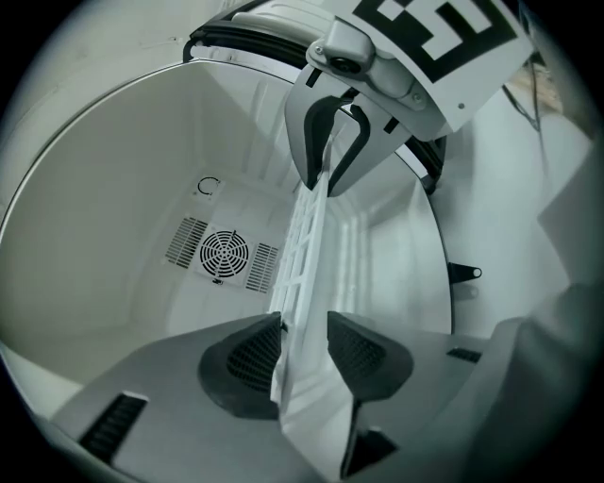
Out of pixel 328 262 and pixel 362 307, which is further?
pixel 328 262

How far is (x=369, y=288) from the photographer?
9.38 inches

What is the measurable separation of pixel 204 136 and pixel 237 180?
112mm

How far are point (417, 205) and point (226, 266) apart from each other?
0.340 meters

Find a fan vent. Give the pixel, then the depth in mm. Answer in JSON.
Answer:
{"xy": [225, 252], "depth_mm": 227}

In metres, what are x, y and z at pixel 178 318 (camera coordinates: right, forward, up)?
(-0.193, 0.163, -0.119)

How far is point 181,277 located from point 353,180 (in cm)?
27.5

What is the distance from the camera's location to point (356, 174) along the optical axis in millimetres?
116

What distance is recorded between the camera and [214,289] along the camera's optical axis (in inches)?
8.00

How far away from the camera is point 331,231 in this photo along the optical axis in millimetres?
355

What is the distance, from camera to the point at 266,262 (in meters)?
0.257

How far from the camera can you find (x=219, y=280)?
211 mm

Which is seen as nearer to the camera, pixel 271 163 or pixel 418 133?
pixel 418 133

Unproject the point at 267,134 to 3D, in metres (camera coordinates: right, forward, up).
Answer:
(-0.058, 0.197, 0.176)

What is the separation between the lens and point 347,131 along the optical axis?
0.180 meters

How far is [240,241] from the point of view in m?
0.245

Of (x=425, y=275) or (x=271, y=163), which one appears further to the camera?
(x=271, y=163)

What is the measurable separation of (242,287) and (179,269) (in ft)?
0.359
